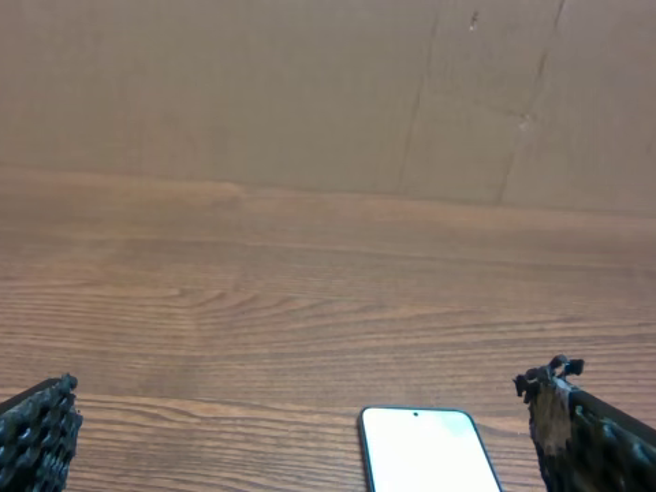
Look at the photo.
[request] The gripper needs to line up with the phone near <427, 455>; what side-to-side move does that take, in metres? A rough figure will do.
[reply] Right: 0.08 metres.
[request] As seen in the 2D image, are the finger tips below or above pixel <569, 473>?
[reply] Above.
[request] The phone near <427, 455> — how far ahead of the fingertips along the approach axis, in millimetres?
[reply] 114 millimetres.
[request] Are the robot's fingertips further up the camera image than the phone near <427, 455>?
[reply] Yes.
